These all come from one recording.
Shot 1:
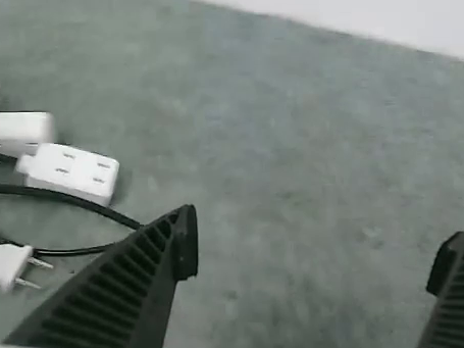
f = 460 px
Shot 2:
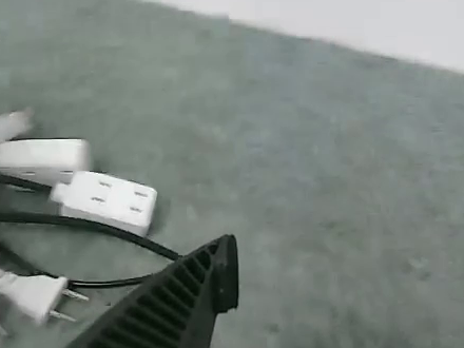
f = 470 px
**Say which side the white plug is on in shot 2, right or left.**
left

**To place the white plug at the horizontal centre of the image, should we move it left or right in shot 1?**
right

